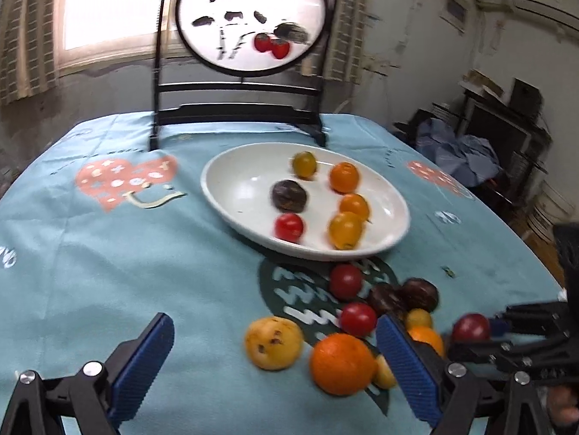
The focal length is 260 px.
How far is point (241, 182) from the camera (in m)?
0.341
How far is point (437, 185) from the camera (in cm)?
44.2
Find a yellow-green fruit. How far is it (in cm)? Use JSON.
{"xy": [418, 317], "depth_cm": 19.2}
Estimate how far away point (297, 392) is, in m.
0.157
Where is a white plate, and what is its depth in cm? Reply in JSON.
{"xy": [237, 180], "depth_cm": 33.9}
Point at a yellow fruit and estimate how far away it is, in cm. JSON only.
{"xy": [273, 341], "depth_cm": 15.5}
